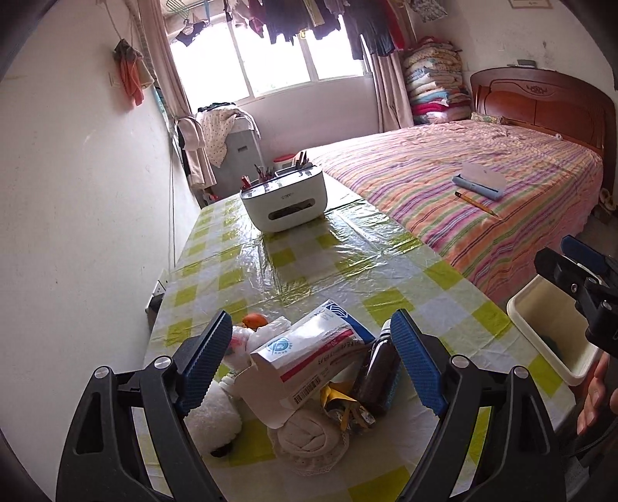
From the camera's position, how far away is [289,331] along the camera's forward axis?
0.229 m

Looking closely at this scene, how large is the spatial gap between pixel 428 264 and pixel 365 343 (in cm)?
19.2

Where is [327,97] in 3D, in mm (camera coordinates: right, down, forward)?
(203, -1839, 2364)

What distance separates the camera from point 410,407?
7.48 inches

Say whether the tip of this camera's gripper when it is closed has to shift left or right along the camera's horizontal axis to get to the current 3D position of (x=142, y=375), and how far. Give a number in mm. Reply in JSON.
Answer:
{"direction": "left", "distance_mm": 58}

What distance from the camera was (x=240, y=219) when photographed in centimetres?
74.3

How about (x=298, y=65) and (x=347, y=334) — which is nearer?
(x=347, y=334)

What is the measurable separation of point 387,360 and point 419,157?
84.0cm

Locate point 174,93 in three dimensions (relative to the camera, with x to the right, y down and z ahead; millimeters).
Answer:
(-965, -1133, 1190)

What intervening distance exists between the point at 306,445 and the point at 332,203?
58.9 centimetres

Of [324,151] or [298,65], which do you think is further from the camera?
[298,65]

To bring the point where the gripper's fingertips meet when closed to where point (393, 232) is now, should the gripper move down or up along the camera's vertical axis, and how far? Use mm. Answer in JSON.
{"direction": "up", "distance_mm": 78}

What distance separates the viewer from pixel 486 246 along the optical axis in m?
0.376

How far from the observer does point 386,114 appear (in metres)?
2.446

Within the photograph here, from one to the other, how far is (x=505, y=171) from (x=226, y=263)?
89.7 cm

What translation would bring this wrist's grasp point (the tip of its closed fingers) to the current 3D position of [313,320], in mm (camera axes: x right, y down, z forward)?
(4, 36, 114)

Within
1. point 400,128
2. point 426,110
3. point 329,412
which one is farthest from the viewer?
point 400,128

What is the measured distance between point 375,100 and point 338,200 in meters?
2.635

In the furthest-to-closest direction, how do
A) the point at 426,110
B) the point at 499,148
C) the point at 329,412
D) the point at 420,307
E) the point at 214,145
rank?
the point at 426,110
the point at 214,145
the point at 499,148
the point at 420,307
the point at 329,412

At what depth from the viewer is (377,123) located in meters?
2.623

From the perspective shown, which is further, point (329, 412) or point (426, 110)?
point (426, 110)

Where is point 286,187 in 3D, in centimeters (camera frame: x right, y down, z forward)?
(-5.3, -14.4, 50.5)

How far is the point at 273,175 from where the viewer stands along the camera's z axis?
605 mm

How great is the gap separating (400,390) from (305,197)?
1.420 ft

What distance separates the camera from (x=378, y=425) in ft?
0.605

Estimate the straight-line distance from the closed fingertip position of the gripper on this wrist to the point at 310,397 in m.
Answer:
0.122

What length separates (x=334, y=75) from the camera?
2291 mm
